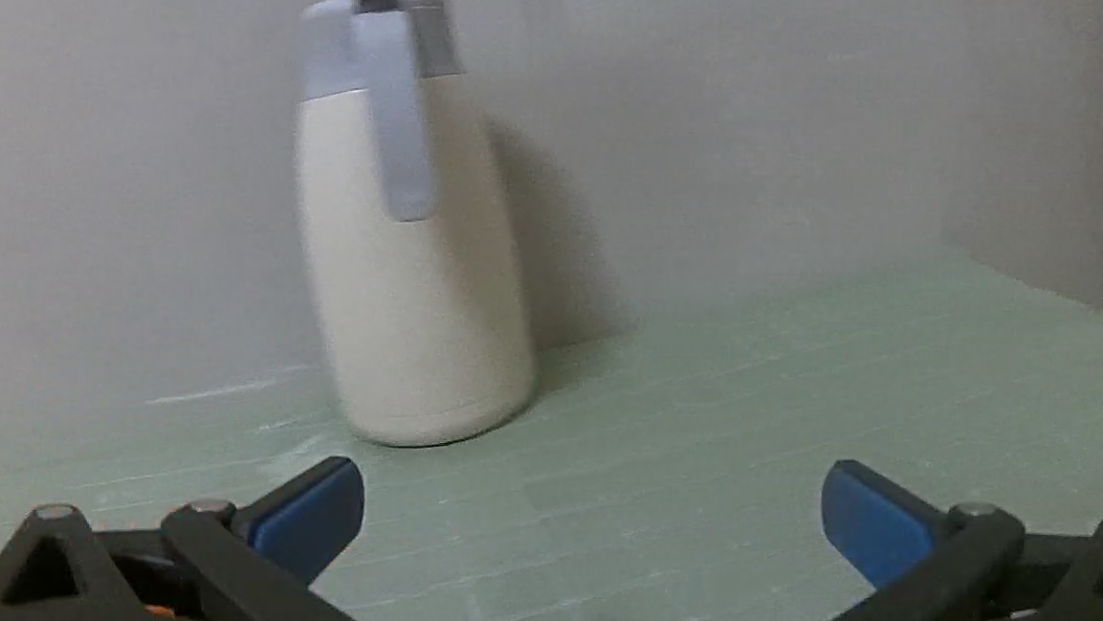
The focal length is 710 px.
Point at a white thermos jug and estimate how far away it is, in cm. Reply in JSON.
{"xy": [402, 202], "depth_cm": 32.4}
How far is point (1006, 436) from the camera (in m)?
0.320
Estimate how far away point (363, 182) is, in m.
0.363
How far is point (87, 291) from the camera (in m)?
0.440
